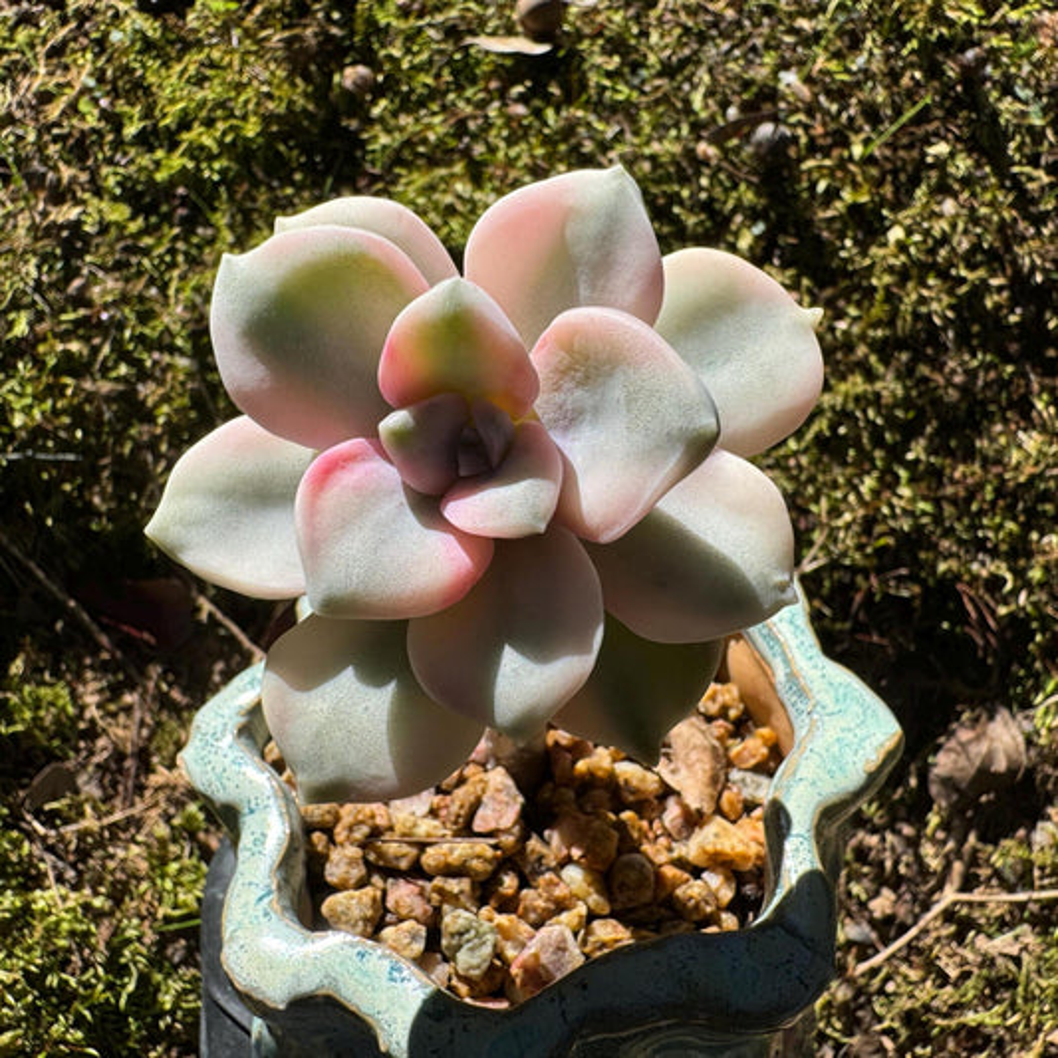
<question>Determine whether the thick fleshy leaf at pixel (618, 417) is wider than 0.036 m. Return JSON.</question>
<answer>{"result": false}</answer>
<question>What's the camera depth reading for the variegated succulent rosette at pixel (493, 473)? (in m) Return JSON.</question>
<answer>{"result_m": 0.222}</answer>
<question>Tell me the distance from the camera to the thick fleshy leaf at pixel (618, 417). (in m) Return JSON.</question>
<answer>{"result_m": 0.218}</answer>
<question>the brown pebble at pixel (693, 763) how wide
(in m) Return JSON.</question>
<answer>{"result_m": 0.009}</answer>
